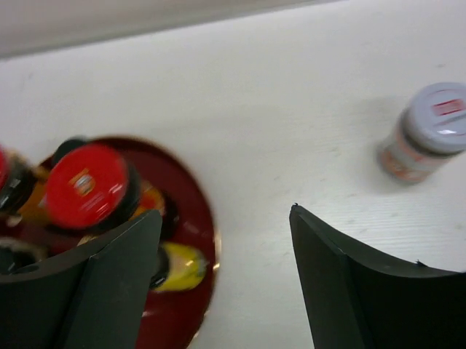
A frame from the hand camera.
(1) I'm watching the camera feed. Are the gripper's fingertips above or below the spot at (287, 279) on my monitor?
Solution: above
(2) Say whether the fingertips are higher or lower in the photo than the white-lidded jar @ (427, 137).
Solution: lower
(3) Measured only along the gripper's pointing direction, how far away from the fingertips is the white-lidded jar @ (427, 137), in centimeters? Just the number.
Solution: 9.5
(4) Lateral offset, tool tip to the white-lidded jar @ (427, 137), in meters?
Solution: right by 0.168
